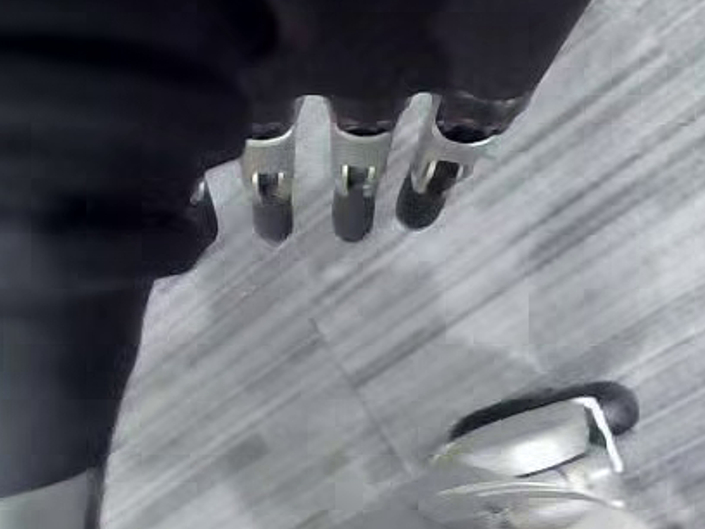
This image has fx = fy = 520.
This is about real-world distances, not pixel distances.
What is the distance between the point at (448, 337) and the point at (617, 211), measured point to point? Answer: 194 mm
Need depth of the point at (617, 211) from the camera. Answer: Its depth is about 534 mm.
From the point at (619, 33), how far is the point at (436, 350)? Answer: Somewhere around 340 mm.
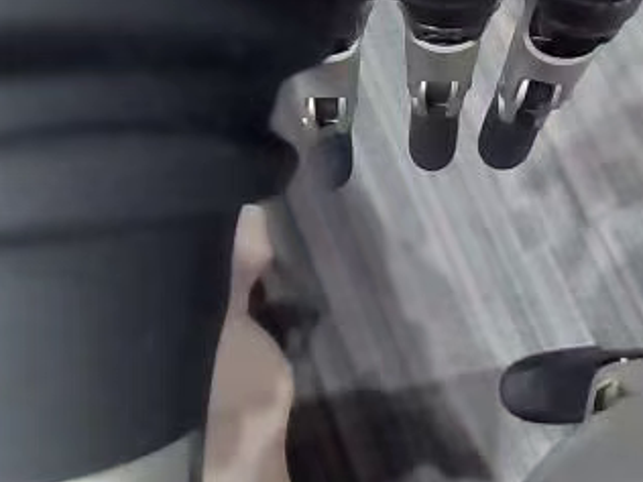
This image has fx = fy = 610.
What is the distance between the point at (355, 175) and the point at (296, 224), measured point to point? Answer: 81 mm
Need depth of the point at (574, 275) from the camera. Answer: Its depth is about 546 mm.
From the point at (226, 279), how far is the point at (534, 66)? Answer: Somewhere around 113 mm.
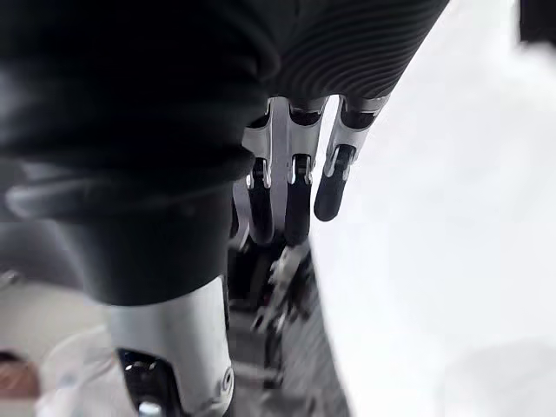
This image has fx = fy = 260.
What is the distance between the point at (502, 175) and the point at (334, 147), measured point to point? Answer: 149 mm
Need depth of the point at (502, 175) from the camera. Answer: Its depth is about 190 mm.
From the point at (401, 343), how far is the point at (207, 337)? Answer: Somewhere around 262 mm.
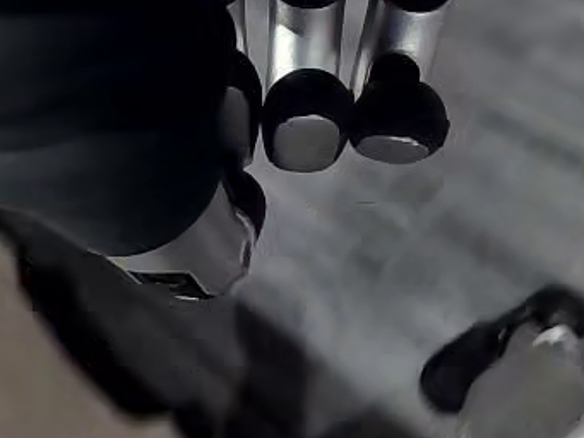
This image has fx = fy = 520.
What is the distance between the point at (172, 247) and the point at (571, 269), measured point to point? Answer: 543 mm
Need depth of the point at (571, 269) from the camera. Answer: Its depth is about 543 mm.
From the point at (358, 141), how far is the point at (526, 122)? Answer: Somewhere around 488 mm.
